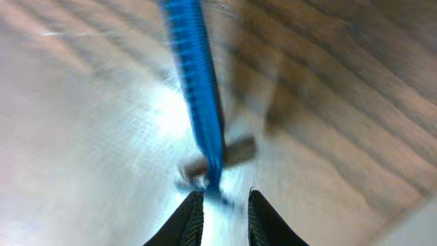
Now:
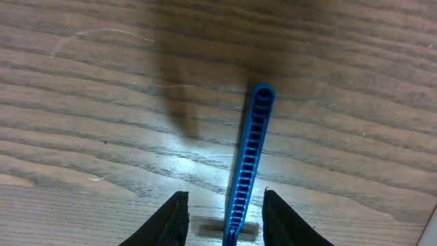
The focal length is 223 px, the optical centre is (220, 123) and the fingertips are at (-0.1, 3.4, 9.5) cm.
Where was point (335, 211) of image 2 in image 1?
[314, 174]
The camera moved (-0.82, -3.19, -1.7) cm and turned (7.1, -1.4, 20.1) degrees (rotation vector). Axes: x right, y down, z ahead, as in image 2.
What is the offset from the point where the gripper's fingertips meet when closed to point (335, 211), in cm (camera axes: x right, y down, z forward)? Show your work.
In image 1: (314, 174)
Lens distortion: small
Corrected for the turn = (314, 174) rotated by (-7.1, 1.4, -20.1) degrees = (340, 166)
Parallax in y = 166 - 211 = -45 px
Pixels from centre = 166 - 123 = 43 px
Depth = (focal length · move down - pixels from centre · move ahead) / parallax = (223 · (-3.19) - 43 · (-1.7)) / (-45) = (-711.37 - (-73.1)) / (-45) = -638.27 / (-45) = 14.2 cm
Right of the camera = (x - centre x) · depth / focal length = (335 - 220) · 14.2 / 223 = 7.3 cm
Down from the camera = (y - centre y) · depth / focal length = (211 - 123) · 14.2 / 223 = 5.6 cm
From the fingertips = (right, down, depth) - fingertips = (7.3, 5.6, 14.2) - (-0.1, 3.4, 9.5) = (7.4, 2.2, 4.7) cm
Between the fingers? no
